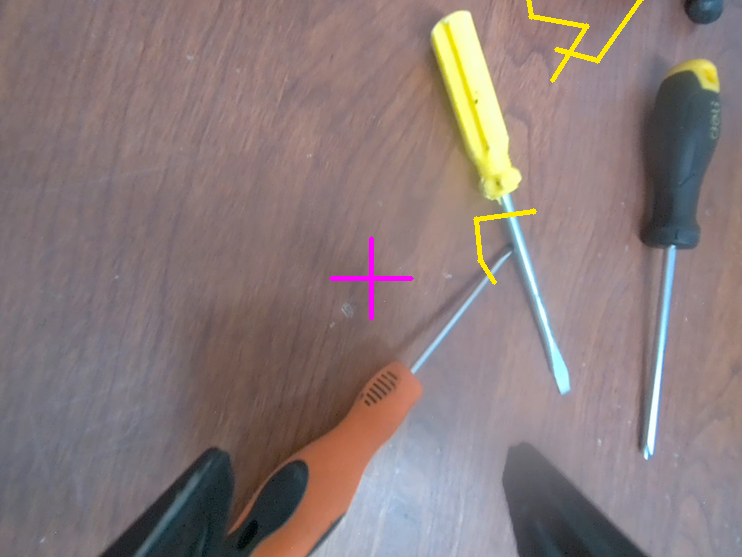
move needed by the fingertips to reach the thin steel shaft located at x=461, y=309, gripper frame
right 1.5 in / up 0.0 in / forward 2.4 in
